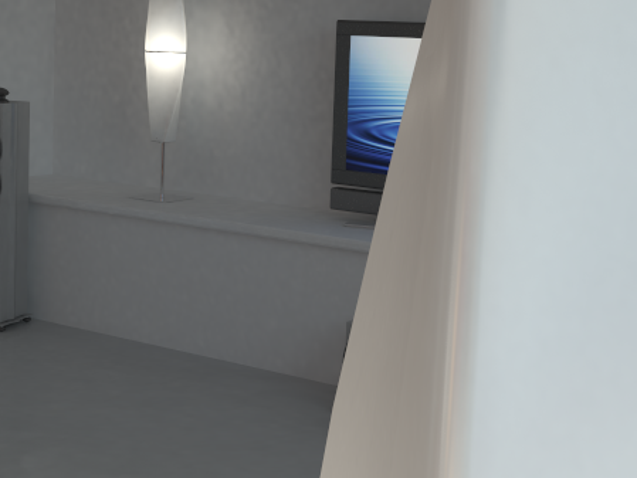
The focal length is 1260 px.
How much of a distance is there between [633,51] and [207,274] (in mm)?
5557

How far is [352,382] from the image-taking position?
0.43m

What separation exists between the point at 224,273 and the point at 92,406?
0.97 m

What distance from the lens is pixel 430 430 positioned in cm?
29

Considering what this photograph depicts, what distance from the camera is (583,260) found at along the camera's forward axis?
0.28 metres

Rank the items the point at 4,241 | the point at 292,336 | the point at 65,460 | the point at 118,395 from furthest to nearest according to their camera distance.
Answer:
the point at 4,241
the point at 292,336
the point at 118,395
the point at 65,460

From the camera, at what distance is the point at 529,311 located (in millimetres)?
284

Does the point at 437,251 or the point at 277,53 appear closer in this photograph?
the point at 437,251

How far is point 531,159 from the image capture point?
28cm

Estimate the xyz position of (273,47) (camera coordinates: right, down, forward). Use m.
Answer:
(-0.23, -0.95, 6.19)

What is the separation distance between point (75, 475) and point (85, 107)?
3.11 metres

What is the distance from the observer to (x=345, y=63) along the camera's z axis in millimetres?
5670

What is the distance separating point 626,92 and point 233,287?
18.0 ft

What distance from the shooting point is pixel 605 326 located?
284 millimetres

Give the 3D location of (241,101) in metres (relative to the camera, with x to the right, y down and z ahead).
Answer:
(-0.39, -0.70, 6.34)

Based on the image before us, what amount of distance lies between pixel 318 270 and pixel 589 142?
517 cm

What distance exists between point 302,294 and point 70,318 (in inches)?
57.0

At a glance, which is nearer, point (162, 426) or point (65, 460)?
point (65, 460)

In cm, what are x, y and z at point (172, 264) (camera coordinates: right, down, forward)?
(-68, 12, 592)

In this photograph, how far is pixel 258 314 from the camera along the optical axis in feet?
18.6

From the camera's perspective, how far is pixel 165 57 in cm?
612

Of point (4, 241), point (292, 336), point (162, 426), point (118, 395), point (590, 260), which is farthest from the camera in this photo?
point (4, 241)

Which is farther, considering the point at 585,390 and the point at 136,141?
the point at 136,141
